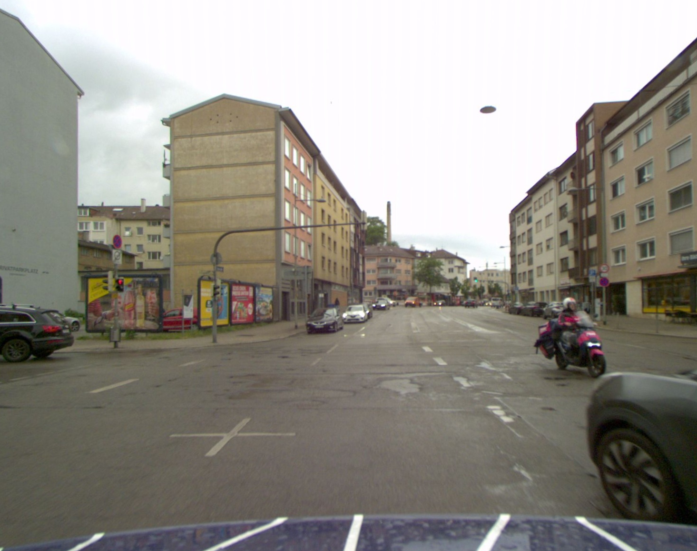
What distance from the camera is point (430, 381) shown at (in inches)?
475

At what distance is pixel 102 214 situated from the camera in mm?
73395

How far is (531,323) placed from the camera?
135 feet

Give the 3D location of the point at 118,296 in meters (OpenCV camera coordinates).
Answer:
(-9.43, 0.91, 18.02)

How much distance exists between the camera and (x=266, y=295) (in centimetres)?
3314

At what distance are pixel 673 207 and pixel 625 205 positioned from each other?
5881 mm

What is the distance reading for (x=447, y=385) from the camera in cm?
1141

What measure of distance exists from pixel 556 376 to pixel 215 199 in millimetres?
34084

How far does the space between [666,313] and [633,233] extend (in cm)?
705

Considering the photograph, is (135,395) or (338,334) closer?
(135,395)

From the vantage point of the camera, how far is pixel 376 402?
31.7 feet

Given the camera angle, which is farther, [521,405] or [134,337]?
[134,337]

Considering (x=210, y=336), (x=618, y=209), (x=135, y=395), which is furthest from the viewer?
(x=618, y=209)

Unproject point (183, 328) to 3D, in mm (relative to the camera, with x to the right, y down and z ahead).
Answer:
(-8295, 2708, 22043)

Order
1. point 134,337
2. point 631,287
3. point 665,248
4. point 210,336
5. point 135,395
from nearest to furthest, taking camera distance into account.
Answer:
point 135,395
point 134,337
point 210,336
point 665,248
point 631,287

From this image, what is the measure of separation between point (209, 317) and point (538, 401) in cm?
1921

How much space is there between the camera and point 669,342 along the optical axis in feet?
74.7

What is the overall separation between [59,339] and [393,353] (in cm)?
1284

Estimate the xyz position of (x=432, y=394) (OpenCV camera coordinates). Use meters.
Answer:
(2.07, 2.93, 10.41)

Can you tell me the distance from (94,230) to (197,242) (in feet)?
136

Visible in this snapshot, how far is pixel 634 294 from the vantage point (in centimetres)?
3271

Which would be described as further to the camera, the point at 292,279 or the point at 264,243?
the point at 264,243

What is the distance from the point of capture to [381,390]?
11149mm
